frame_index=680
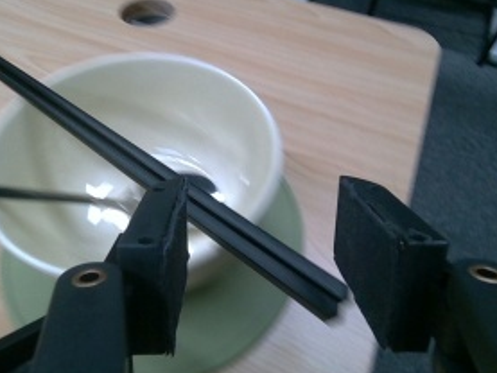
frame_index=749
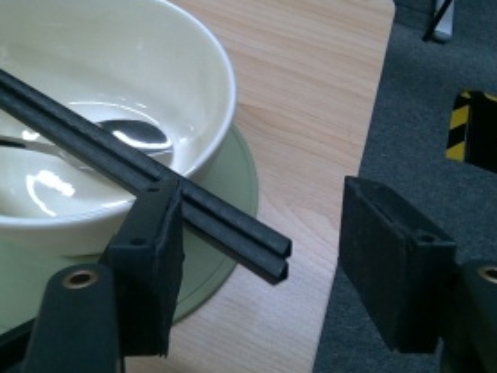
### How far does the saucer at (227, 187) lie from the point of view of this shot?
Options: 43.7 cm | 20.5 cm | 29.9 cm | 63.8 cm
20.5 cm

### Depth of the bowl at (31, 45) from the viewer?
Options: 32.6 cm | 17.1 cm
17.1 cm

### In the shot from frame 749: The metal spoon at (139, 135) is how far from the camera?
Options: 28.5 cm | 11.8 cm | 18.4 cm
18.4 cm

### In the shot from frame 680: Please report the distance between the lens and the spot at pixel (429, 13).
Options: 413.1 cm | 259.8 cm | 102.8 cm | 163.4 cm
163.4 cm

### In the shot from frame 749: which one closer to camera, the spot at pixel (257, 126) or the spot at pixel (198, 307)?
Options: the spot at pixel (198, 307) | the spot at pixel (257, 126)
the spot at pixel (198, 307)

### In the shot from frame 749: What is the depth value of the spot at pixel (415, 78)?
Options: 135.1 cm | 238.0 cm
135.1 cm

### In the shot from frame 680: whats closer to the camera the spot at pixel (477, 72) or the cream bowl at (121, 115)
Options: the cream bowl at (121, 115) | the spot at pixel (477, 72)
the cream bowl at (121, 115)

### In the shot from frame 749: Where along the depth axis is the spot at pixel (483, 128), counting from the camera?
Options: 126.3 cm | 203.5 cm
126.3 cm

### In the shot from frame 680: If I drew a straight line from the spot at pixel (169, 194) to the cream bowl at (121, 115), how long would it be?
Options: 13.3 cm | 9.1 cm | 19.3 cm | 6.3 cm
13.3 cm

